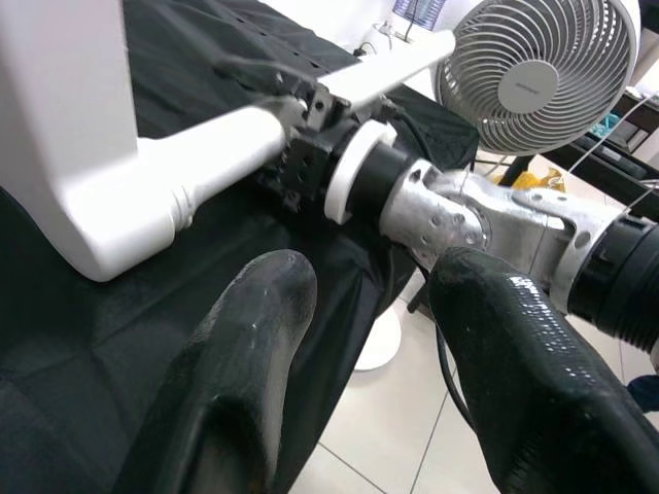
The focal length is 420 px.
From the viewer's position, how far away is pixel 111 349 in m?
0.162

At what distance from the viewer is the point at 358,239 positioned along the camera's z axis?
269mm

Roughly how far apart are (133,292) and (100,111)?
0.076 meters

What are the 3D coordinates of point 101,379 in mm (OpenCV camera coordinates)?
(-86, 50, 153)

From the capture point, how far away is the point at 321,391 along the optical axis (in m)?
0.204

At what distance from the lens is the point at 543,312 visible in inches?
2.57

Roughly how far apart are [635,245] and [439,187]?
0.096 metres

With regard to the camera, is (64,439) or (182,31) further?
(182,31)

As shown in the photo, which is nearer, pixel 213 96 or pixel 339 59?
pixel 213 96

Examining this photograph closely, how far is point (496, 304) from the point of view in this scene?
0.230 ft

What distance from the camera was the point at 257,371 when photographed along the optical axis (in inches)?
2.37

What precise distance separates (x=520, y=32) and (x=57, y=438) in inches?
24.44

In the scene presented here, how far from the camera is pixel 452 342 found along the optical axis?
0.088 metres

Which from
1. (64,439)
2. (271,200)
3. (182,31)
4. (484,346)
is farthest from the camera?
(182,31)

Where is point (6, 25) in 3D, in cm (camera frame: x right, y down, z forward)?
(-9.7, -6.5, 12.3)

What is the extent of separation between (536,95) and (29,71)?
610mm

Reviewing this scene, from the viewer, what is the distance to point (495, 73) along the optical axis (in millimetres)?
577

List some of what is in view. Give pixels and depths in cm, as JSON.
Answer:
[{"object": "white fan", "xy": [535, 72], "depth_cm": 56.2}]
